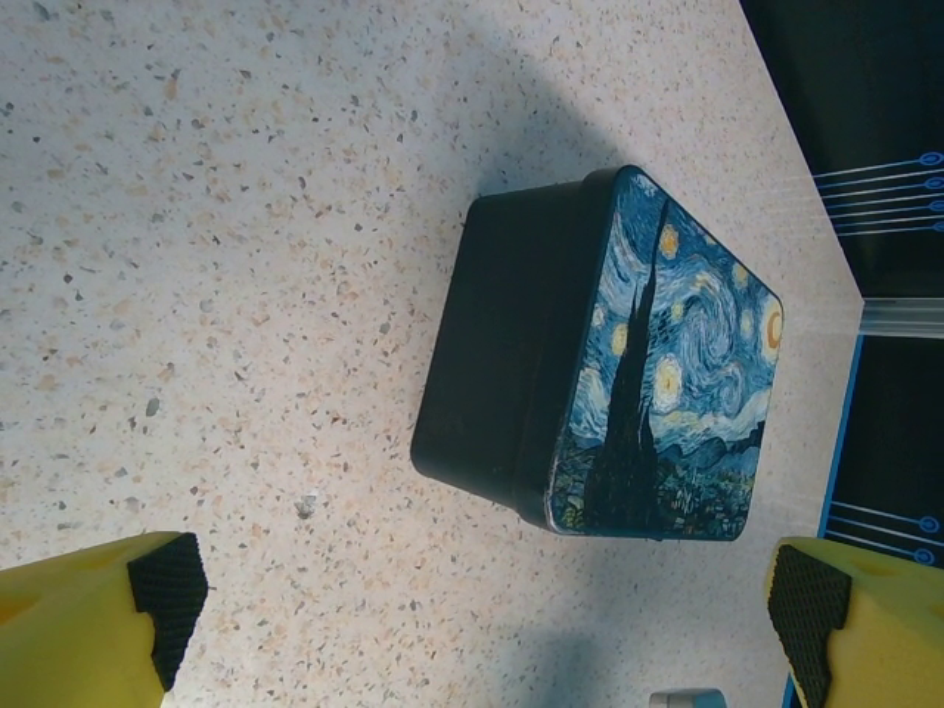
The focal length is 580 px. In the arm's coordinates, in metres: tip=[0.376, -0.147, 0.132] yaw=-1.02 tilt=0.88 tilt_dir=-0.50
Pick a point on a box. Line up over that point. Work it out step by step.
Box: pixel (509, 339)
Going straight down, the gripper lands at: (201, 441)
Offset right in the picture ≈ 0.093 m
Offset up in the picture ≈ 0.030 m
Picture right, in the arm's axes = (cos(yaw), sin(yaw)) = (cos(-1.02), sin(-1.02)) = (0.523, -0.852)
Picture up, in the arm's axes = (-sin(yaw), cos(yaw)) = (0.852, 0.523)
Move = offset right × picture right + offset up × picture up = 0.093 × (0.523, -0.852) + 0.030 × (0.852, 0.523) = (0.074, -0.064) m
New position = tip + move = (0.376, -0.147) + (0.074, -0.064) = (0.450, -0.211) m
Length of the move = √(0.074² + (-0.064)²) = 0.098 m
Lined up before moving (within 0.02 m)? 0.098 ≥ 0.02, so no
